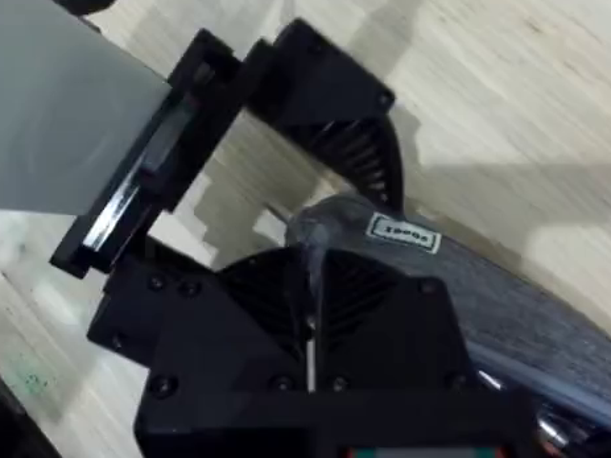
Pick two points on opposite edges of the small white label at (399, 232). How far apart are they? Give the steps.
Actual span ~ 3.7 cm
Edge pixels: (368, 222), (440, 246)
Span in pixels = sqrt((440 - 368)**2 + (246 - 222)**2) = 76 px
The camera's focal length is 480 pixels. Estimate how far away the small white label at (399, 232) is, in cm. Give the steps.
Depth = focal length * actual span / span in pixels = 480 * 3.7 / 76 = 23.4 cm
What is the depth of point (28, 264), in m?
0.366
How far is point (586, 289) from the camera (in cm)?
27.4
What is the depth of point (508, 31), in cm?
28.1
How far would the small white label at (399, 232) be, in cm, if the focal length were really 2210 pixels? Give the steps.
Depth = focal length * actual span / span in pixels = 2210 * 3.7 / 76 = 107.6 cm
